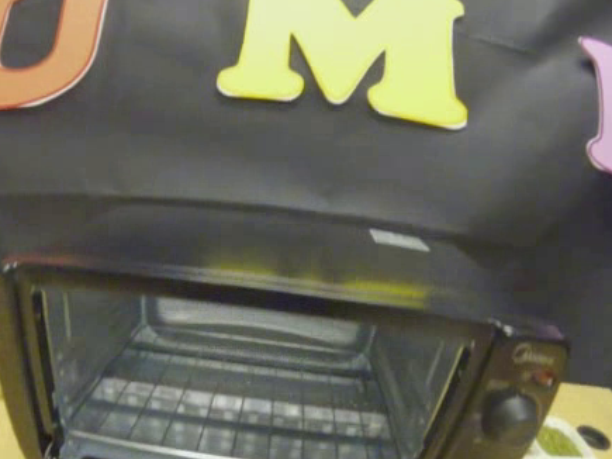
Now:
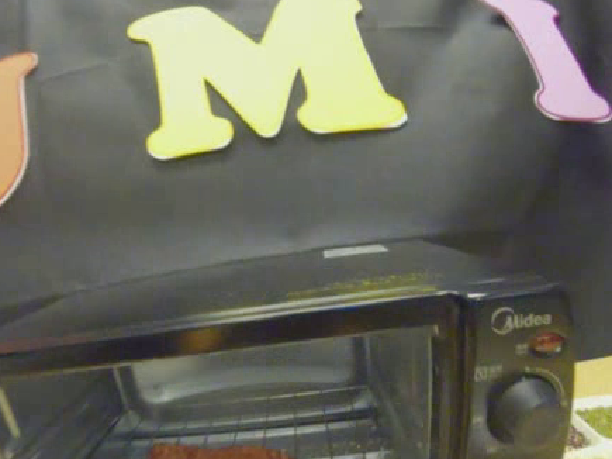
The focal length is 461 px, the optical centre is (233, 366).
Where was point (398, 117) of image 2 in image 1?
[459, 121]
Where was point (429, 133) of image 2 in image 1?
[481, 144]
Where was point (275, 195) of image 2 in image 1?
[320, 155]
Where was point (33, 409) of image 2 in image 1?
[84, 315]
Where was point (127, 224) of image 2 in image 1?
[173, 147]
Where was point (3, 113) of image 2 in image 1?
[81, 14]
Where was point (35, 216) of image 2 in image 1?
[82, 116]
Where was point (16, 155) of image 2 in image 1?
[81, 56]
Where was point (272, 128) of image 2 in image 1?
[340, 97]
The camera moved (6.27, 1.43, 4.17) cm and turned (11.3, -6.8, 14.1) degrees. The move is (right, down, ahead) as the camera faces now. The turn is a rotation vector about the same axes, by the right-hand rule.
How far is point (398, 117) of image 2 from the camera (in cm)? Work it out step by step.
Match in image 1: (459, 121)
Lens distortion: too large to triangulate
Estimated depth ≈ 49.2 cm
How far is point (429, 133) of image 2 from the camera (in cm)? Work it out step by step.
Match in image 1: (481, 144)
Lens distortion: too large to triangulate
Estimated depth ≈ 49.2 cm
